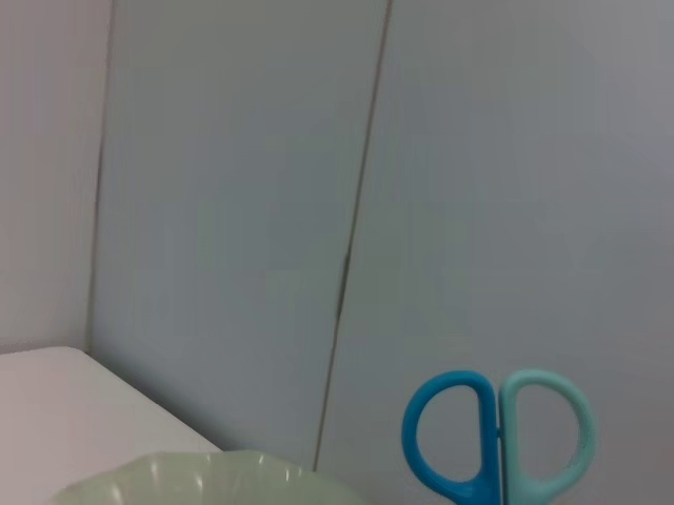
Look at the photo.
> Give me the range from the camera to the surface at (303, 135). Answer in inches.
19.5
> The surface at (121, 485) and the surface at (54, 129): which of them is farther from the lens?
surface at (54, 129)
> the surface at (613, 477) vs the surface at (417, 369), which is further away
surface at (417, 369)
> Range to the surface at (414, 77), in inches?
16.4
